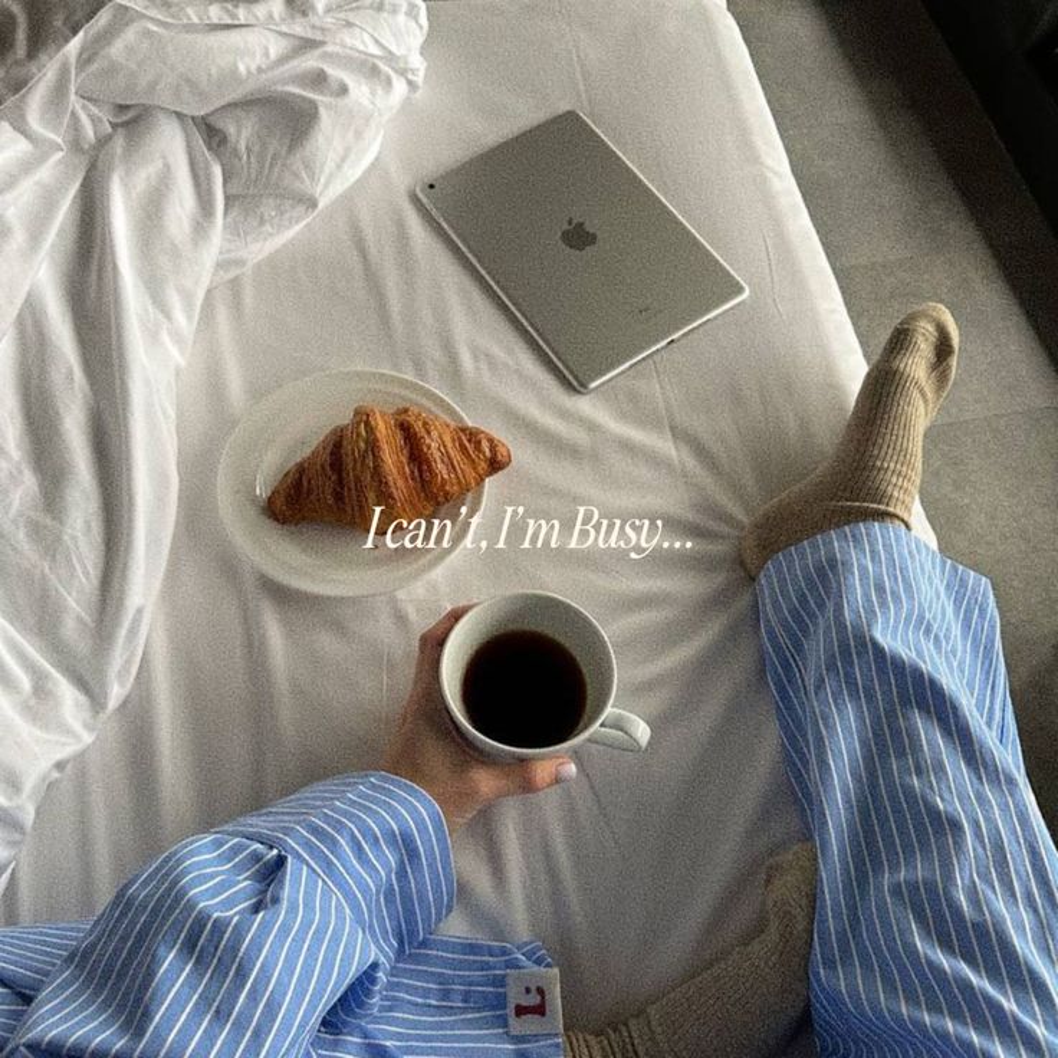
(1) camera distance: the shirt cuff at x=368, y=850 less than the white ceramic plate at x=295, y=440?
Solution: Yep
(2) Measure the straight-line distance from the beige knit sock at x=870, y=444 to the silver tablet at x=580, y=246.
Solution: 0.267 m
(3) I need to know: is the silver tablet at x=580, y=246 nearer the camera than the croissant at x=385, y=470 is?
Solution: Nope
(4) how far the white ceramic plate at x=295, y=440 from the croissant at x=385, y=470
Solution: 0.096 m
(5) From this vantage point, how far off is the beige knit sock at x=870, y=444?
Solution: 1.193 m
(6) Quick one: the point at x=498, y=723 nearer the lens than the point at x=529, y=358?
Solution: Yep
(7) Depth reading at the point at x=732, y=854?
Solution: 1.082 m
